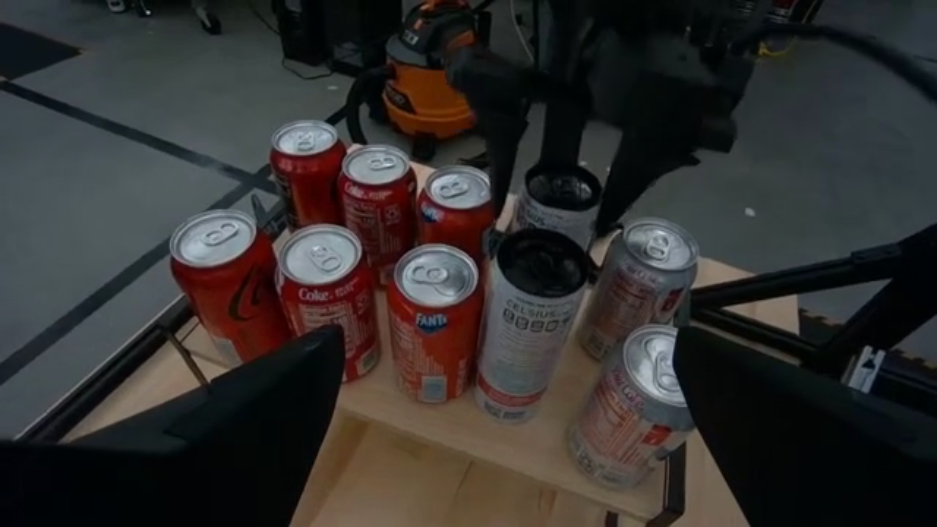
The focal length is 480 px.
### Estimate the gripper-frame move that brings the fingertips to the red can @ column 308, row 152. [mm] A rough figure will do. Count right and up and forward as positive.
(-145, +12, +299)

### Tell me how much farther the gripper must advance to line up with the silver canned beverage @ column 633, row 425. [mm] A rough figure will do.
134

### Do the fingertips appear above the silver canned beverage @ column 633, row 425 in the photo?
yes

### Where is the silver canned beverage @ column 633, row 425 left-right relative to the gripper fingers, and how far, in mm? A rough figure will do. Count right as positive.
+85

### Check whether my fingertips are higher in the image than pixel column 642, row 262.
no

